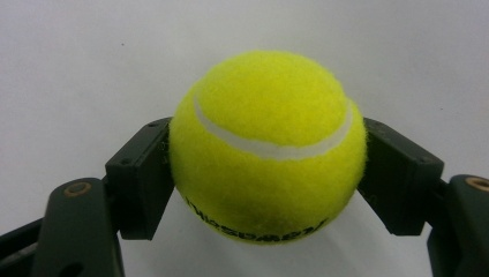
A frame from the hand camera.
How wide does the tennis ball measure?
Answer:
roughly 6.3 cm
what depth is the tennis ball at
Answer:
roughly 6.8 cm
